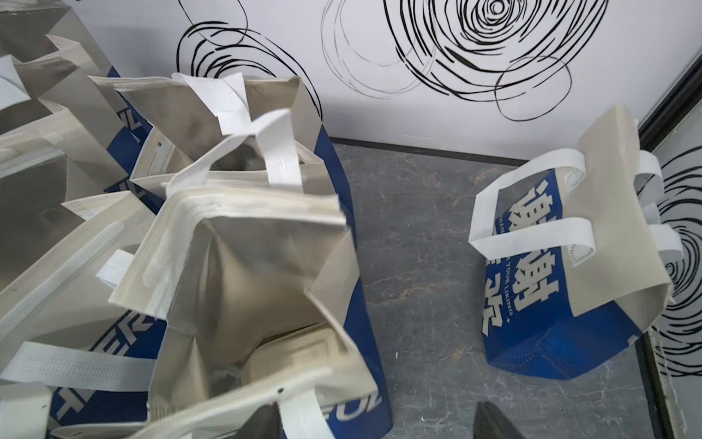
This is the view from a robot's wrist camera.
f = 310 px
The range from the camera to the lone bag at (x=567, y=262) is 27.8 centimeters.
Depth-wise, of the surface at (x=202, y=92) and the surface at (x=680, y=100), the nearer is the surface at (x=202, y=92).
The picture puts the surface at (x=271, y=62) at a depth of 63.9 centimeters.
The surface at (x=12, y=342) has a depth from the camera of 24.3 centimeters.
